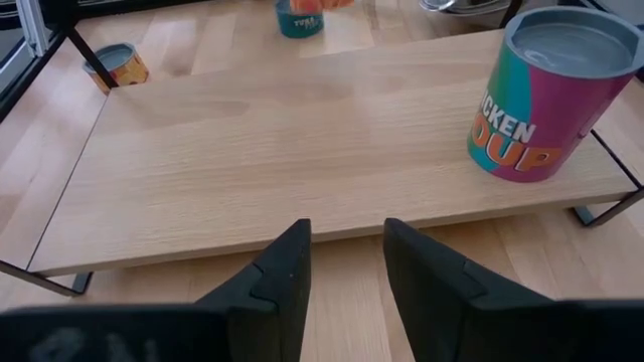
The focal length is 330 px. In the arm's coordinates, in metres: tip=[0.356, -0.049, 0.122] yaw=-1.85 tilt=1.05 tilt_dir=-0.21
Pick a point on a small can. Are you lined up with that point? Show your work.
Small can: pixel (571, 56)
Going straight down, the gripper lands at: (362, 340)
Gap right in the image ≈ 0.121 m
Gap up in the image ≈ 0.108 m
Image right, in the arm's axes = (cos(yaw), sin(yaw)) = (cos(-1.85), sin(-1.85)) = (-0.276, -0.961)
Image up, in the arm's axes = (-sin(yaw), cos(yaw)) = (0.961, -0.276)
Move = gap right × image right + gap up × image up = 0.121 × (-0.276, -0.961) + 0.108 × (0.961, -0.276) = (0.070, -0.146) m
Target = tip + move = (0.356, -0.049) + (0.070, -0.146) = (0.426, -0.195) m
Distance to move = √(0.070² + (-0.146)²) = 0.162 m
Lined up (within 0.02 m)? 0.162 ≥ 0.02, so no
